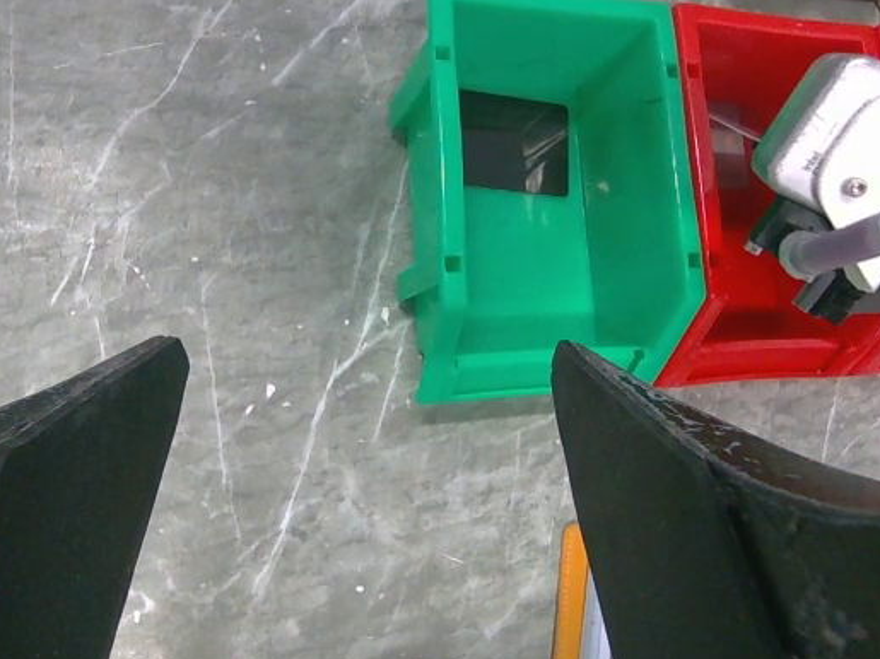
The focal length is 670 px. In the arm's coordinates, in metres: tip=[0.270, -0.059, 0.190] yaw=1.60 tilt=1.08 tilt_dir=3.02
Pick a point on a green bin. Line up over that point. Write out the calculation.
Green bin: at (438, 188)
Spot straight below the gripper: (304, 385)
Offset right in the image ≈ 0.043 m
Offset up in the image ≈ 0.077 m
Image right, in the arm's axes = (cos(yaw), sin(yaw)) = (cos(1.60), sin(1.60)) = (-0.029, 1.000)
Image up, in the arm's axes = (-sin(yaw), cos(yaw)) = (-1.000, -0.029)
Move = offset right × image right + offset up × image up = 0.043 × (-0.029, 1.000) + 0.077 × (-1.000, -0.029) = (-0.078, 0.041) m
Target = tip + move = (0.270, -0.059) + (-0.078, 0.041) = (0.192, -0.018) m
Length of the move = √((-0.078)² + 0.041²) = 0.088 m
Already lined up (within 0.02 m)? 0.088 ≥ 0.02, so no
